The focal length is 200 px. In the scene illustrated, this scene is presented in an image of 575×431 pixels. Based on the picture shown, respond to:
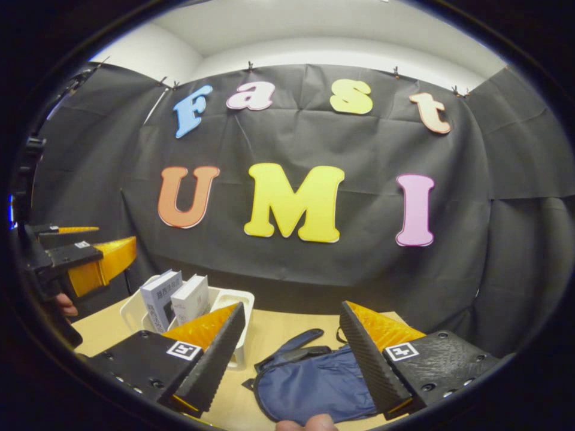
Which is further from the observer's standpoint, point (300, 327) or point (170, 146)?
point (170, 146)

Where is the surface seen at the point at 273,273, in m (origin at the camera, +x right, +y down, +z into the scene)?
(-0.054, 0.247, 0.722)

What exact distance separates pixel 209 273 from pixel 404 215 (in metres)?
0.83

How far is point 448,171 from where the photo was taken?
2.018 ft

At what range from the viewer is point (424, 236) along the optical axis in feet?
2.05

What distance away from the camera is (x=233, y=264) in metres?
0.75

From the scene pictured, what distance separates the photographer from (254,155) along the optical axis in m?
0.76

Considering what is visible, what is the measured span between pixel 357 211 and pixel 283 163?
1.138ft

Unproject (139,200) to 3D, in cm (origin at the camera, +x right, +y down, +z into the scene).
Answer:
(-73.4, -10.9, 77.5)

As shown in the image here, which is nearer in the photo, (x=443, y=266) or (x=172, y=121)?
(x=443, y=266)

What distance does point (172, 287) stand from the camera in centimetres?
40.2

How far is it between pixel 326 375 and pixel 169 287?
469 millimetres

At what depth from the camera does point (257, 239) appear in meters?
0.74

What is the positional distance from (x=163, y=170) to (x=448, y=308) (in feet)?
4.97

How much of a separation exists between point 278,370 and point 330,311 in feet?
1.38

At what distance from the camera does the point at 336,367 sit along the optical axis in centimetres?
34.8

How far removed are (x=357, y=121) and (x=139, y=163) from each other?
1057mm

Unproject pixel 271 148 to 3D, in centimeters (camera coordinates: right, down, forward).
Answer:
(-6.5, -30.9, 75.0)

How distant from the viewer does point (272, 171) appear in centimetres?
74.5

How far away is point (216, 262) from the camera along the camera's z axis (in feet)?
2.48
